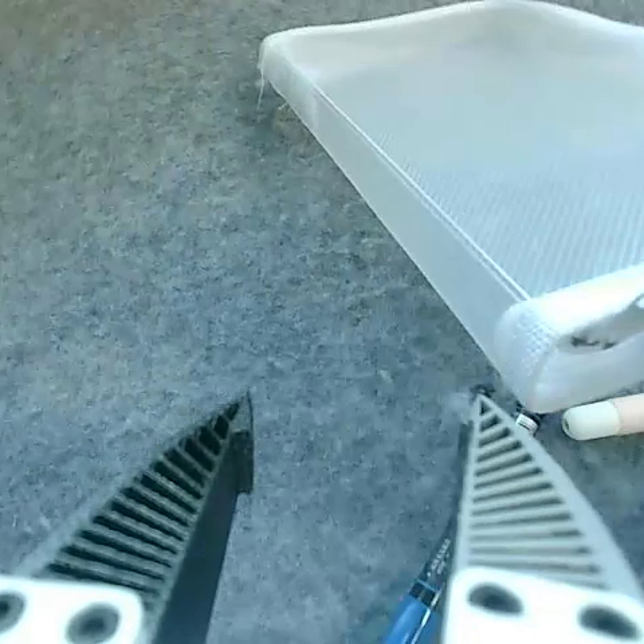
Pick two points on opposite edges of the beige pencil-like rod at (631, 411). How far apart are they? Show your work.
True size ≈ 1.2 cm
Opposite edges: (629, 396), (635, 433)
Apparent size = √((635 − 629)² + (433 − 396)²) = 37 px
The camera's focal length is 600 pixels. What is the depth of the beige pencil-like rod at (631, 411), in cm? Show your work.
Depth = focal length × true size / apparent size = 600 × 1.2 / 37 = 19.5 cm
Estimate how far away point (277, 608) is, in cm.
19.7
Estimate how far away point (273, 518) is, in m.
0.21
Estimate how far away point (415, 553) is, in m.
0.20
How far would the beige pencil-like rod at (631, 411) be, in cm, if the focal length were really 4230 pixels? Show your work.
Depth = focal length × true size / apparent size = 4230 × 1.2 / 37 = 137.2 cm
